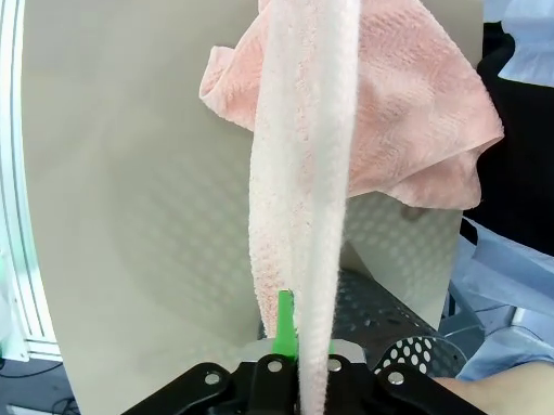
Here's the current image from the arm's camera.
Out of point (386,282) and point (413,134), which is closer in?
The closer one is point (413,134).
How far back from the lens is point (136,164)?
Estimated at 44.2 centimetres.
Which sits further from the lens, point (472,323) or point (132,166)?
My answer is point (472,323).
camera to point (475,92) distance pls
About 44.7 centimetres.
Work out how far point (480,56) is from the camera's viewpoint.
45.8 centimetres from the camera.
